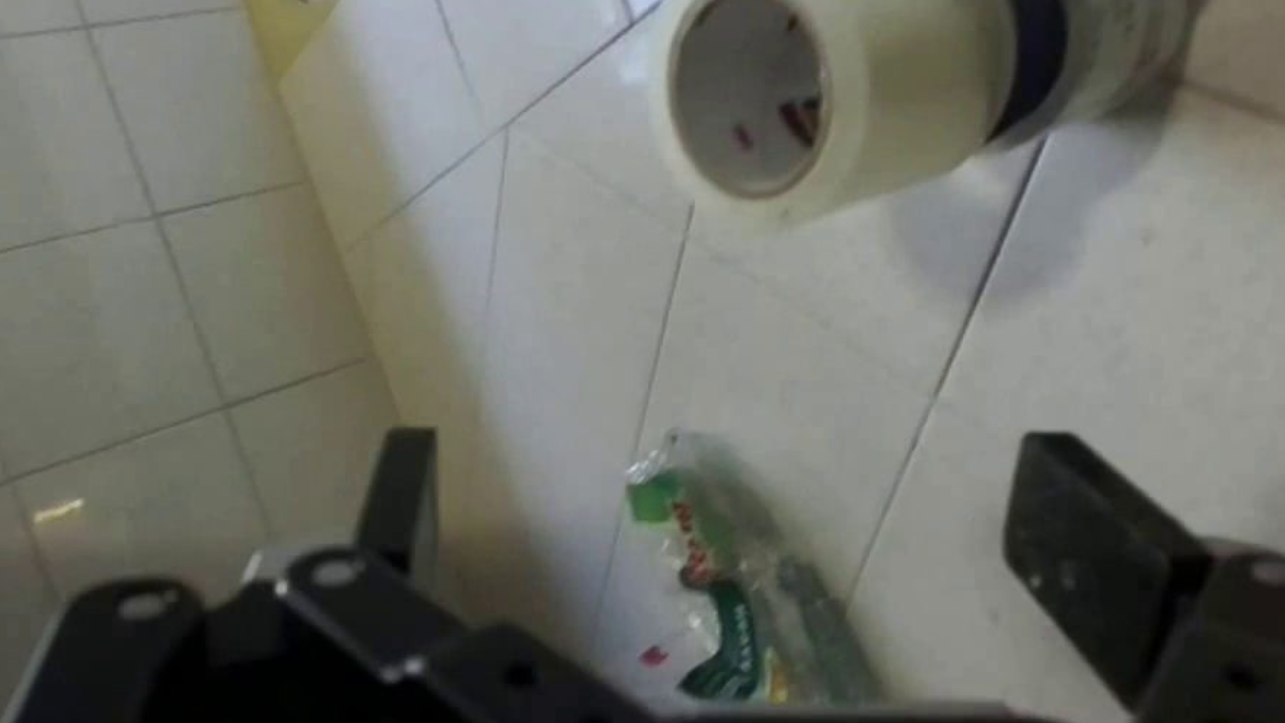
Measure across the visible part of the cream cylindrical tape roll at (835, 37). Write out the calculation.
Real size ~ 7.3 cm
Edges: (653, 114), (1010, 12)
Size in pixels = sqrt((1010 - 653)**2 + (114 - 12)**2) = 371 px
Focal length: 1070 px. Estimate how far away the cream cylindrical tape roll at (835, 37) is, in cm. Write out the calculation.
Depth = focal length * real size / size in pixels = 1070 * 7.3 / 371 = 21.1 cm
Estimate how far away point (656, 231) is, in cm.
40.4
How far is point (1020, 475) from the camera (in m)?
0.158
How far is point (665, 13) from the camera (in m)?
0.225
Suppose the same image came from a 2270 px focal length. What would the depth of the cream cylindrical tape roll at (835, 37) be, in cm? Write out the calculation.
Depth = focal length * real size / size in pixels = 2270 * 7.3 / 371 = 44.7 cm
